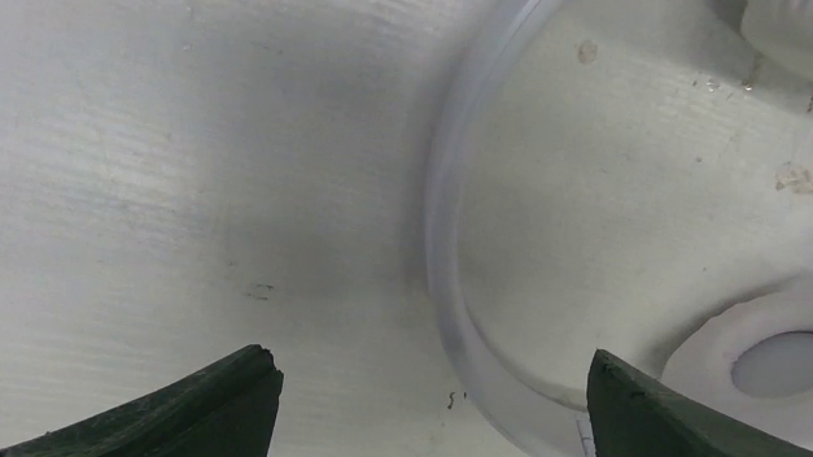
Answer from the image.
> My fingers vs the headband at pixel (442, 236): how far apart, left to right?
That's 3 mm right.
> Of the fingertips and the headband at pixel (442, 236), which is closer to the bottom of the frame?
The fingertips are nearer the bottom of the frame than the headband at pixel (442, 236).
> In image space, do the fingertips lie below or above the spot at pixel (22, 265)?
In the picture, the fingertips are below the spot at pixel (22, 265).
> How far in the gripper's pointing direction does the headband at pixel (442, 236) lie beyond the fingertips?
51 mm or so.
